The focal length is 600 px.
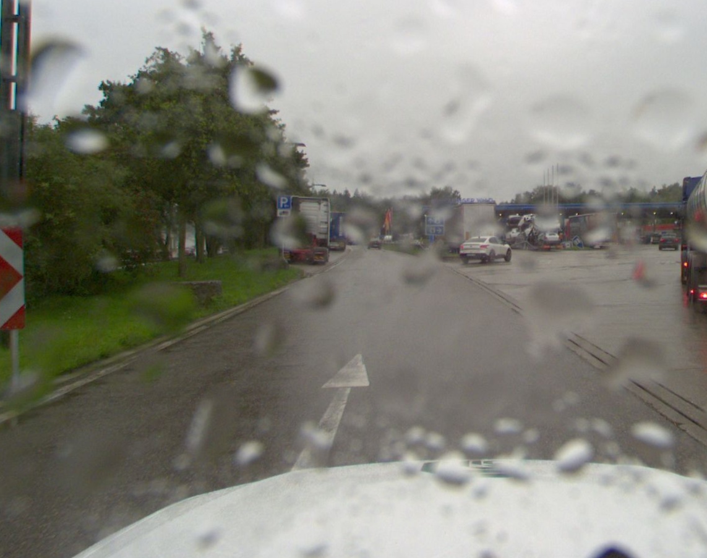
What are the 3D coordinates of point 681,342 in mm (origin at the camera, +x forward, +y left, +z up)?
(7774, -4601, -901)

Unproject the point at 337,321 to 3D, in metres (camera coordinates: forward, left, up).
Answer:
(11.55, 0.19, -0.76)

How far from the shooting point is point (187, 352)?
29.2 ft

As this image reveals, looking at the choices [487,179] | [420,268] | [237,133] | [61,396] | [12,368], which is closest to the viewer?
[61,396]

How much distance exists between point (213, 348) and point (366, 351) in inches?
88.0

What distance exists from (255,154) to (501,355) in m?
15.8

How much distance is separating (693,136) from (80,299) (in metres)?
9.26

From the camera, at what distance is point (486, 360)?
728 cm

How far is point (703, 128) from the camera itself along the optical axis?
8.90m

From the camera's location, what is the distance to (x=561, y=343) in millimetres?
8211

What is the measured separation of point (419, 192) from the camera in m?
47.1

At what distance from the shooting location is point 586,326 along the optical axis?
31.4 ft

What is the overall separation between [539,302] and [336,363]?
718cm

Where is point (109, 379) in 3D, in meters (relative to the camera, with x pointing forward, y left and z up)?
(6.79, 2.38, -0.98)

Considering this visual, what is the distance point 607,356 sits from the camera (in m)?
7.14

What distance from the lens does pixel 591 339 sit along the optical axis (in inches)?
332

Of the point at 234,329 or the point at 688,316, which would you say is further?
the point at 234,329

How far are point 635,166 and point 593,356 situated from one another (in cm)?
437

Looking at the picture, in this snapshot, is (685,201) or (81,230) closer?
(81,230)

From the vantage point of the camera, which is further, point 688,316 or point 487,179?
point 487,179

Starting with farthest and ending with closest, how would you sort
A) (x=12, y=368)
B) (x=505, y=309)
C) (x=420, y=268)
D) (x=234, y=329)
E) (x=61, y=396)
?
1. (x=420, y=268)
2. (x=505, y=309)
3. (x=234, y=329)
4. (x=12, y=368)
5. (x=61, y=396)

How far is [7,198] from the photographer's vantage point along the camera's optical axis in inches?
538

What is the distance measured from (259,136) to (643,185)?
1338 centimetres
